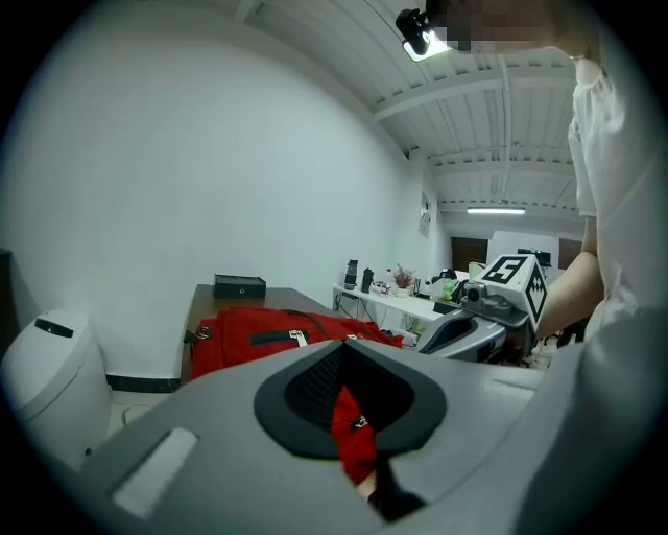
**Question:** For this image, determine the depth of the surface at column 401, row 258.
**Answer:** 188.3 cm

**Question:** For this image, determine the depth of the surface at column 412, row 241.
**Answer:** 183.0 cm

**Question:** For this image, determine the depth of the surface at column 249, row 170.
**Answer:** 73.2 cm

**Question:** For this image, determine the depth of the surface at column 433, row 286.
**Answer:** 175.7 cm

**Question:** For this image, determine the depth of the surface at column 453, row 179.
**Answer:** 226.6 cm

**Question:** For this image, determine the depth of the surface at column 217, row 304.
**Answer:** 52.4 cm

